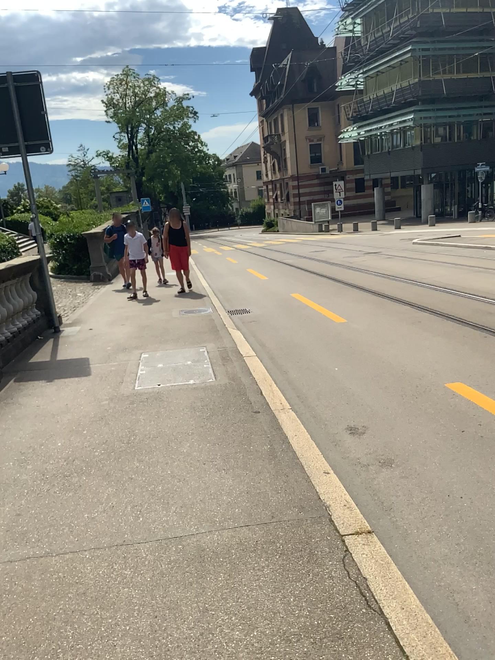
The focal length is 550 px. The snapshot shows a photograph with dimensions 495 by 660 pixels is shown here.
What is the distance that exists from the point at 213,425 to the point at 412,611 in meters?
2.11

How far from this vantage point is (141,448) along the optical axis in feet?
11.8

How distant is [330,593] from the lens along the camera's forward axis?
6.93ft

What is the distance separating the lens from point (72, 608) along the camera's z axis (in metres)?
2.14

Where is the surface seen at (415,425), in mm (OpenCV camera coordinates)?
(1182, 719, 3861)

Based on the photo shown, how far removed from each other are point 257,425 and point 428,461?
1.15 m

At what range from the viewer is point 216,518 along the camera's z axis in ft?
8.82

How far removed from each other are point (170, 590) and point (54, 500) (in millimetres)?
1098

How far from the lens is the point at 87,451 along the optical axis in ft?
11.9

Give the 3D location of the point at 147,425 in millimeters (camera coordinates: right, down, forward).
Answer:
(-727, 750, 4027)

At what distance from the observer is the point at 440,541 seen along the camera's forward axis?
2.49 m

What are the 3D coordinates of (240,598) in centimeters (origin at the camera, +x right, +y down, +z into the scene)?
(-3, 106, 211)

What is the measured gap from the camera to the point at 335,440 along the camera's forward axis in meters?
3.74

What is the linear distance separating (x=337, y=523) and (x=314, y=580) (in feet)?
1.34

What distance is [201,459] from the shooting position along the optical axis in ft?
11.1

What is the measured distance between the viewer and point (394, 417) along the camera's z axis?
4.02 m

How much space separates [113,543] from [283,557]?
80 cm
